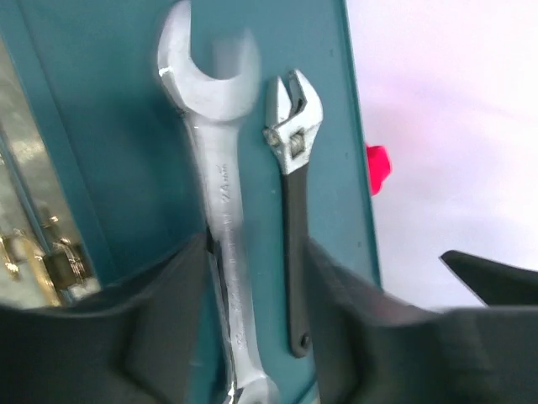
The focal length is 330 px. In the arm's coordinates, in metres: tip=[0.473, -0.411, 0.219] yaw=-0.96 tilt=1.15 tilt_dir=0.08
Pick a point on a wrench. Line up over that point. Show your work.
Wrench: pixel (215, 105)
Where the gripper would land: (207, 238)
Error right in the image ≈ 0.000 m
Error up in the image ≈ 0.070 m
Image right, in the arm's axes = (cos(yaw), sin(yaw)) = (cos(-0.96), sin(-0.96)) = (0.574, -0.819)
Image up, in the arm's axes = (-sin(yaw), cos(yaw)) = (0.819, 0.574)
Move = error right × image right + error up × image up = 0.000 × (0.574, -0.819) + 0.070 × (0.819, 0.574) = (0.057, 0.040) m
New position = tip + move = (0.473, -0.411) + (0.057, 0.040) = (0.530, -0.371) m
Length of the move = √(0.057² + 0.040²) = 0.070 m
Lined up to begin with (within 0.02 m)? 0.070 ≥ 0.02, so no
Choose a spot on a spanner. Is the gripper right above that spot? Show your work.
Spanner: pixel (294, 119)
Where the gripper would land: (207, 238)
Error right in the image ≈ 0.053 m
Error up in the image ≈ 0.072 m
Image right, in the arm's axes = (cos(yaw), sin(yaw)) = (cos(-0.96), sin(-0.96)) = (0.574, -0.819)
Image up, in the arm's axes = (-sin(yaw), cos(yaw)) = (0.819, 0.574)
Move = error right × image right + error up × image up = 0.053 × (0.574, -0.819) + 0.072 × (0.819, 0.574) = (0.089, -0.002) m
New position = tip + move = (0.473, -0.411) + (0.089, -0.002) = (0.562, -0.413) m
Length of the move = √(0.089² + (-0.002)²) = 0.089 m
Lined up (within 0.02 m)? 0.089 ≥ 0.02, so no
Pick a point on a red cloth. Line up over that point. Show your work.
Red cloth: pixel (380, 167)
Where the gripper would land: (207, 238)
Error right in the image ≈ 0.345 m
Error up in the image ≈ 0.080 m
Image right, in the arm's axes = (cos(yaw), sin(yaw)) = (cos(-0.96), sin(-0.96)) = (0.574, -0.819)
Image up, in the arm's axes = (-sin(yaw), cos(yaw)) = (0.819, 0.574)
Move = error right × image right + error up × image up = 0.345 × (0.574, -0.819) + 0.080 × (0.819, 0.574) = (0.264, -0.237) m
New position = tip + move = (0.473, -0.411) + (0.264, -0.237) = (0.737, -0.648) m
Length of the move = √(0.264² + (-0.237)²) = 0.355 m
Lined up to begin with (within 0.02 m)? 0.355 ≥ 0.02, so no
